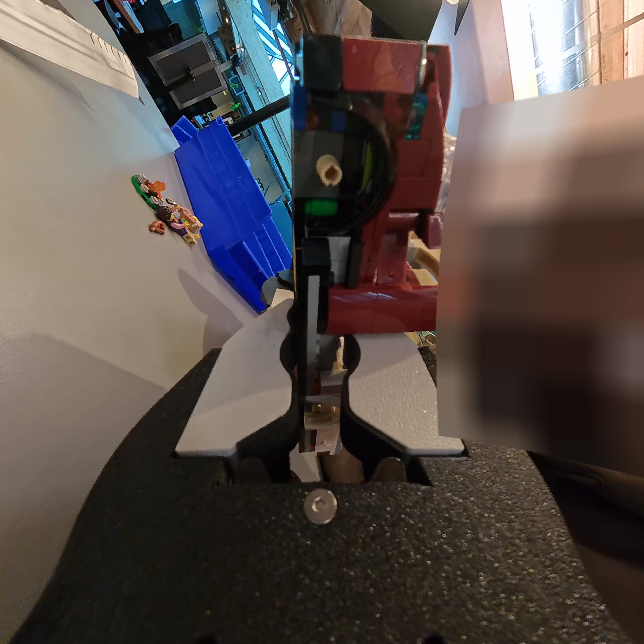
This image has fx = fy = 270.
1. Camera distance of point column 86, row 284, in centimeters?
13.2 centimeters.
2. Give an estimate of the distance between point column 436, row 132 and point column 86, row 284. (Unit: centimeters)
16.1 centimeters.
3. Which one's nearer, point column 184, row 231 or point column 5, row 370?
Point column 5, row 370.
